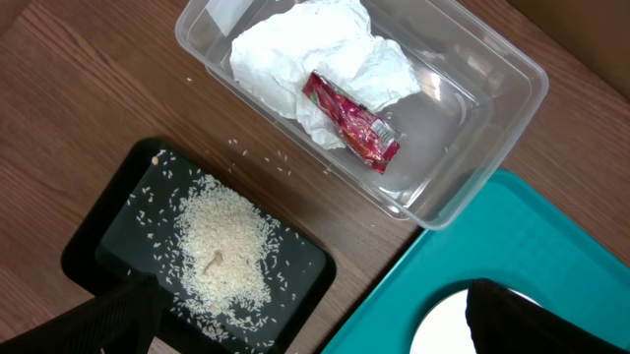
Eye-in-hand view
Input: Left or right of the claw is the black tray at (110, 251)?
Output: left
Input: How far is the black tray at (110, 251) in front of your fingers, counting only the gripper's forward direction (m)? Leave out the unit.
Output: 0.241
